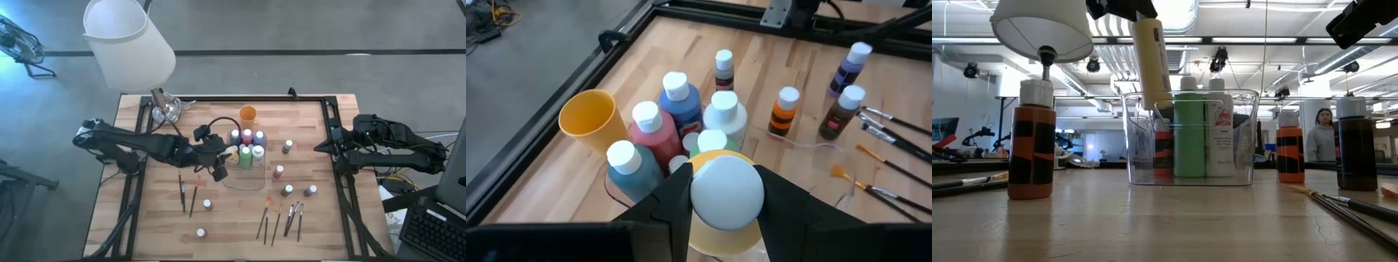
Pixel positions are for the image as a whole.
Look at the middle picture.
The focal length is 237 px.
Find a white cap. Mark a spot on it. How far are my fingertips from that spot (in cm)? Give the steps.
Where the fingertips would meet: at (723, 174), depth ~ 11.0 cm
White cap: at (702, 196), depth ~ 8.4 cm
Forward = object depth - fingertip depth = 8.4 - 11.0 = -2.6 cm
Right of the fingertips ~ -0.9 cm
Down from the fingertips ~ 0.4 cm
Distance = sqrt(forward**2 + right**2 + down**2) = sqrt((-2.6)**2 + (-0.9)**2 + 0.4**2) = 2.8 cm
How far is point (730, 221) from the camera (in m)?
0.081
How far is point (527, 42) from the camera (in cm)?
218.0
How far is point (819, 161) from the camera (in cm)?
37.2
